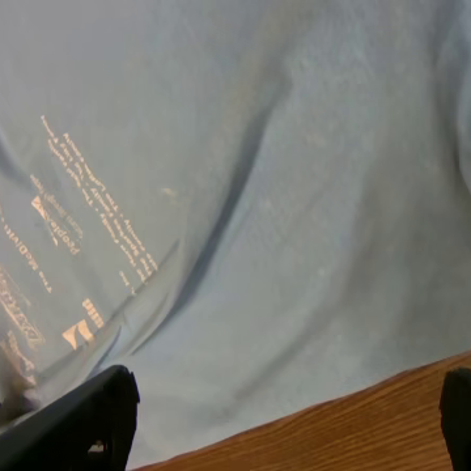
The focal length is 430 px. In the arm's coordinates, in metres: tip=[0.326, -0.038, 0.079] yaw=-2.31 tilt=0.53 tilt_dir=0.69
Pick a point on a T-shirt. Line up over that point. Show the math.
T-shirt: at (331, 172)
Where the gripper would land: (402, 254)
Error right in the image ≈ -0.033 m
Error up in the image ≈ 0.028 m
Image right, in the arm's axes = (cos(yaw), sin(yaw)) = (cos(-2.31), sin(-2.31)) = (-0.674, -0.739)
Image up, in the arm's axes = (-sin(yaw), cos(yaw)) = (0.739, -0.674)
Move = error right * image right + error up * image up = -0.033 * (-0.674, -0.739) + 0.028 * (0.739, -0.674) = (0.043, 0.006) m
Target = tip + move = (0.326, -0.038) + (0.043, 0.006) = (0.369, -0.032) m
Length of the move = sqrt(0.043^2 + 0.006^2) = 0.043 m
Lined up before the move (within 0.02 m)? 0.043 >= 0.02, so no
